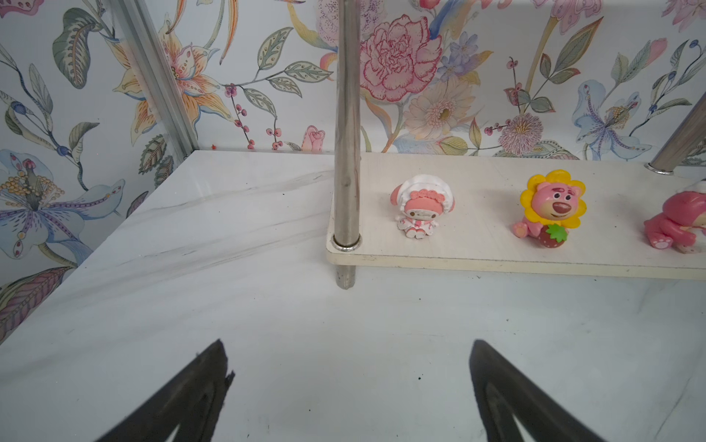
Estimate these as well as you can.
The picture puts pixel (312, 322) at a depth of 257 mm.
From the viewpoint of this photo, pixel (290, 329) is 252 mm away.
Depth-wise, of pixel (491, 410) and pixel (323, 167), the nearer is pixel (491, 410).
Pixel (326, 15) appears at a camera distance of 422 mm.
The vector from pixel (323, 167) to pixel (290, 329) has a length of 301 mm.
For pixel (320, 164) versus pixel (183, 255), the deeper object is pixel (320, 164).
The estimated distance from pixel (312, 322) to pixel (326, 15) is 454 mm.
